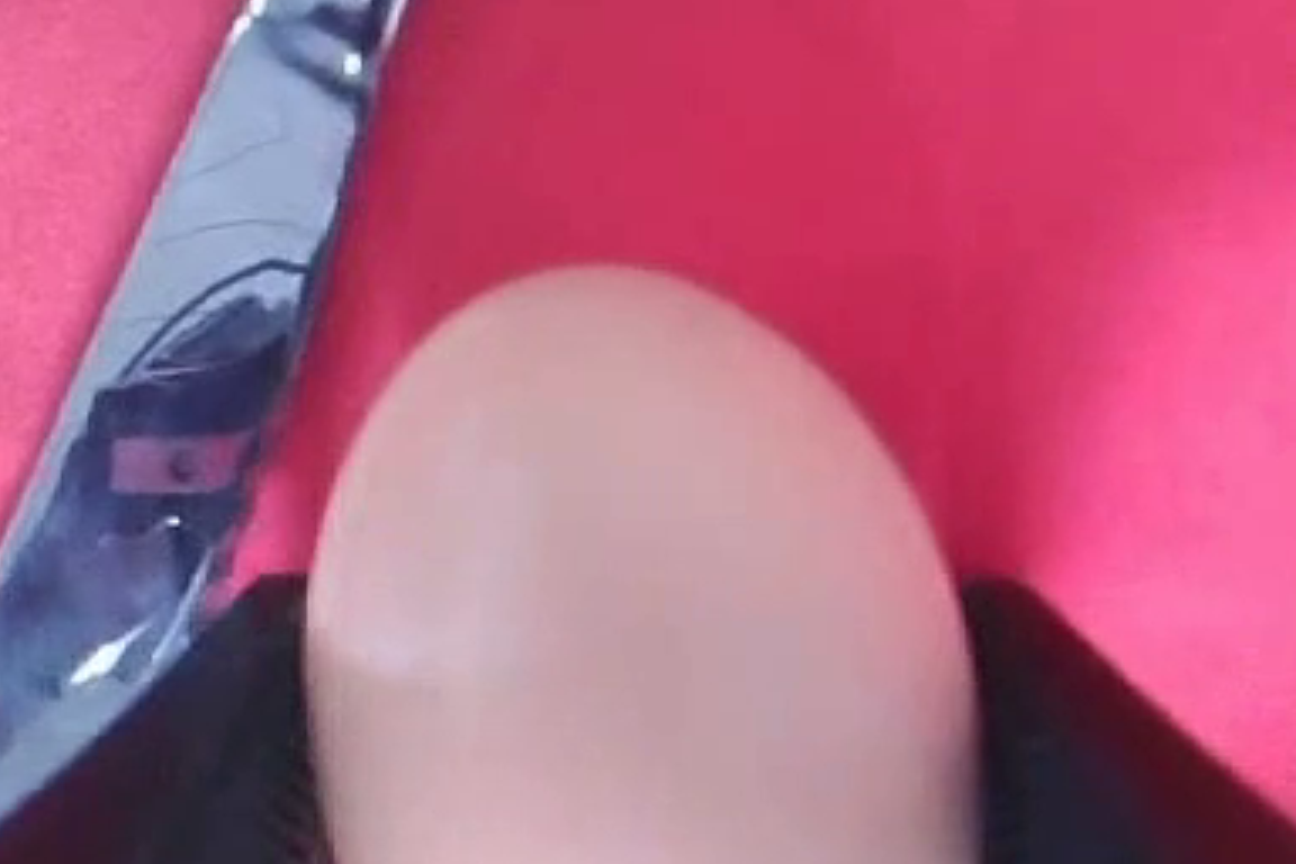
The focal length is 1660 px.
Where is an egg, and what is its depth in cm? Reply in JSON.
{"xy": [642, 693], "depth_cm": 9.7}
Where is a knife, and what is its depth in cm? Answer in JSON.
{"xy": [109, 565], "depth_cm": 12.8}
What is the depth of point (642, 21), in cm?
11.8
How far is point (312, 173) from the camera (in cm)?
12.1
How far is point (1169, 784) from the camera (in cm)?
8.8
